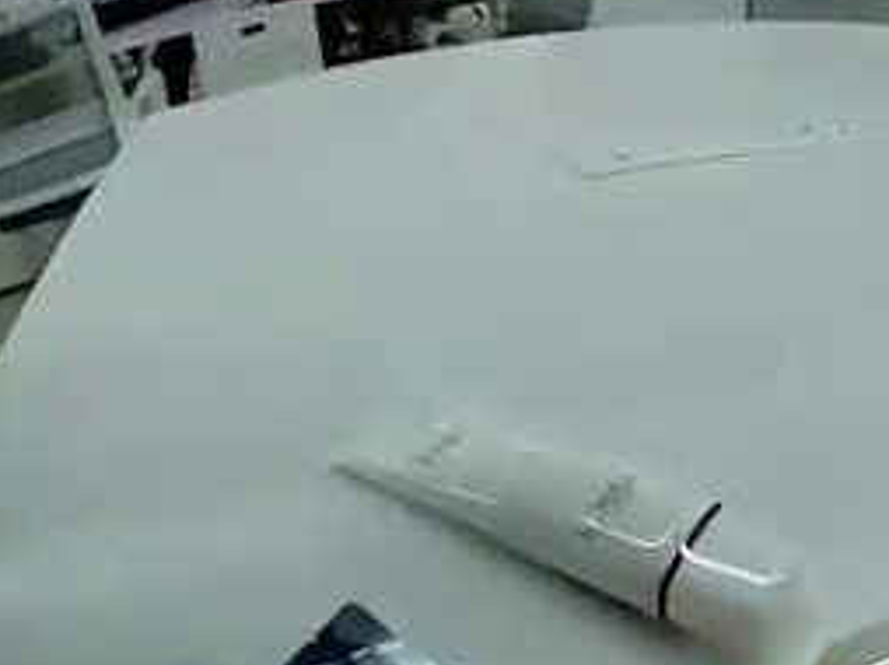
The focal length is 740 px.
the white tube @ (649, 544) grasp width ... 1.6 inches
